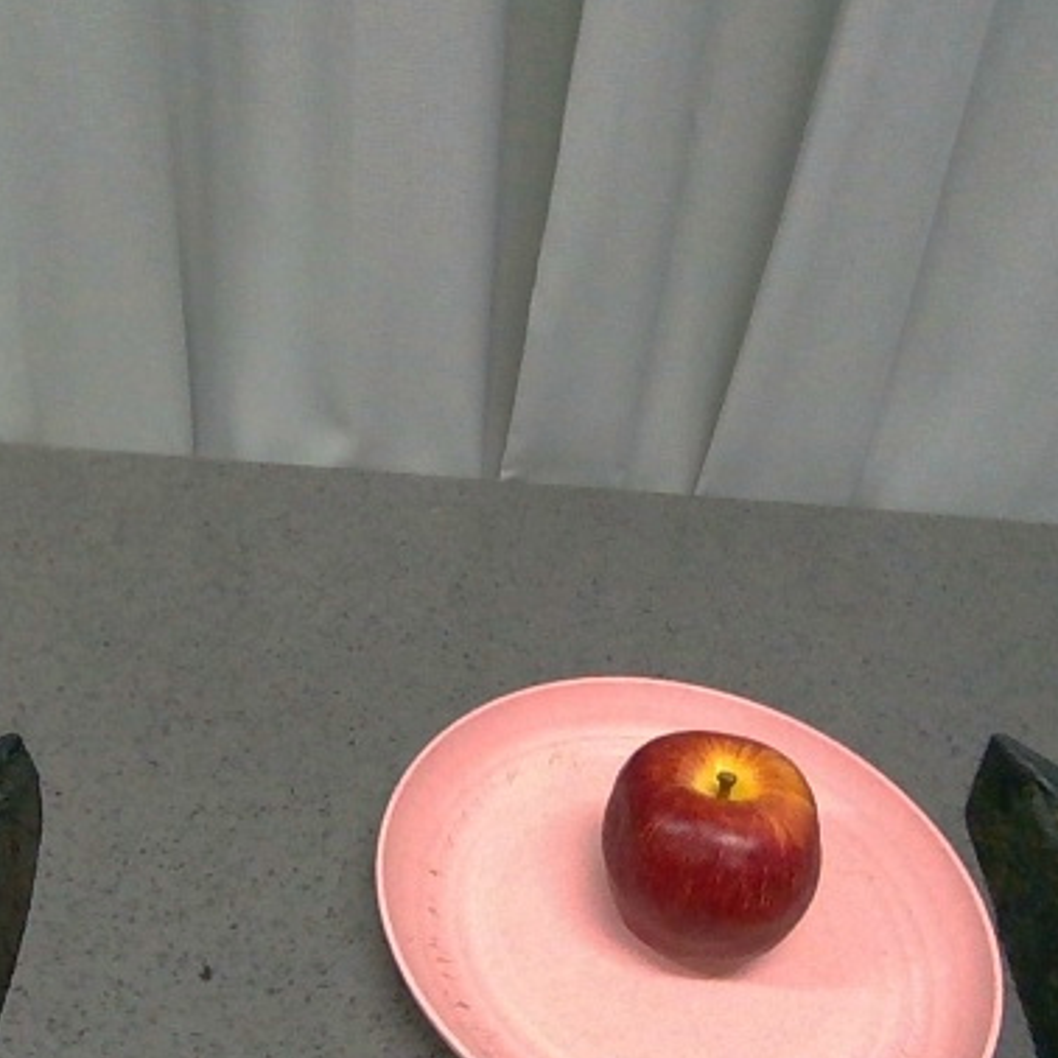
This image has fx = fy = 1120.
Q: Find the true width of the apple.
A) 7.3 centimeters
B) 10.8 centimeters
A: A) 7.3 centimeters
Q: What depth does the camera see the apple at?
A) 22.0 centimeters
B) 112.2 centimeters
C) 65.2 centimeters
D) 37.8 centimeters
A: D) 37.8 centimeters
